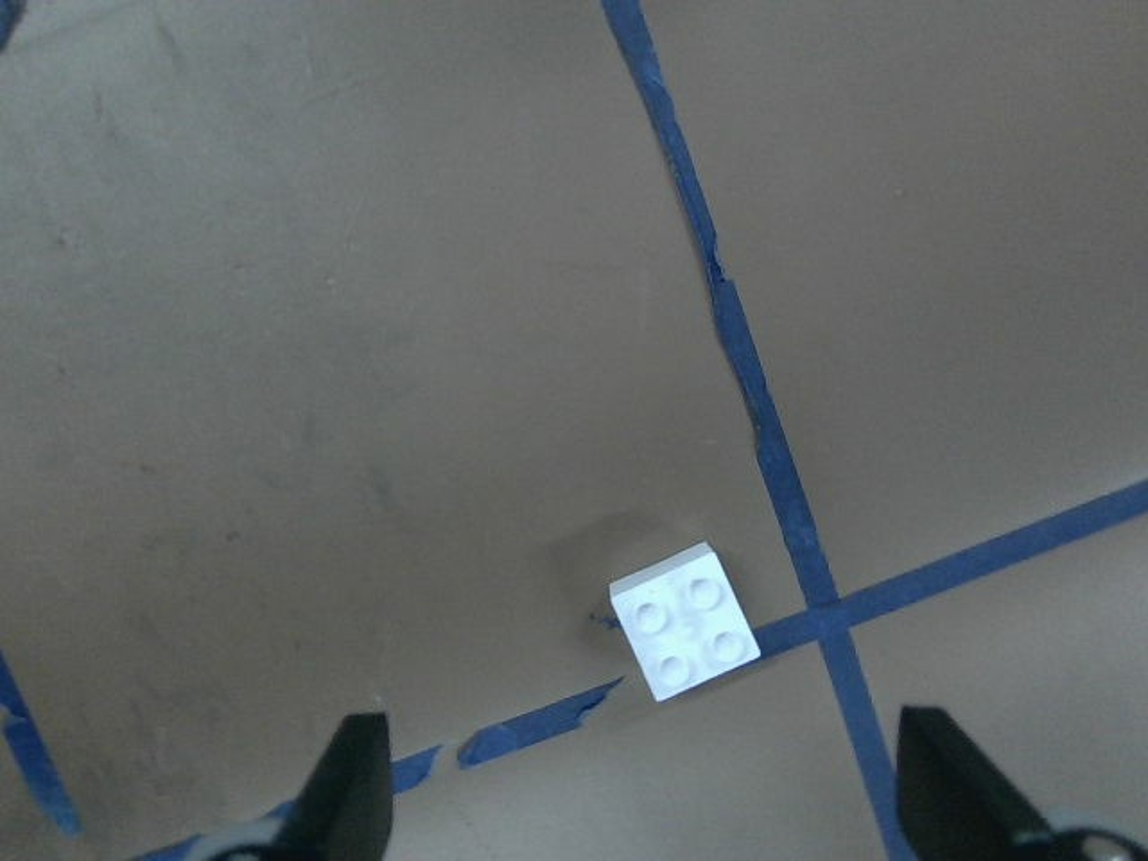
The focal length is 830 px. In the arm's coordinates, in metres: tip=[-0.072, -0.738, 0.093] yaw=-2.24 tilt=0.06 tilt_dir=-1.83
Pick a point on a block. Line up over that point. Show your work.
Block: pixel (678, 610)
Spot straight below the gripper: (603, 607)
Error right in the picture ≈ 0.018 m
Error up in the picture ≈ 0.004 m
Picture right, in the arm's axes = (cos(yaw), sin(yaw)) = (cos(-2.24), sin(-2.24)) = (-0.620, -0.784)
Picture up, in the arm's axes = (-sin(yaw), cos(yaw)) = (0.784, -0.620)
Move = error right × picture right + error up × picture up = 0.018 × (-0.620, -0.784) + 0.004 × (0.784, -0.620) = (-0.008, -0.017) m
New position = tip + move = (-0.072, -0.738) + (-0.008, -0.017) = (-0.080, -0.755) m
Length of the move = √((-0.008)² + (-0.017)²) = 0.019 m
Lined up to begin with (within 0.02 m)? 0.019 < 0.02, so yes
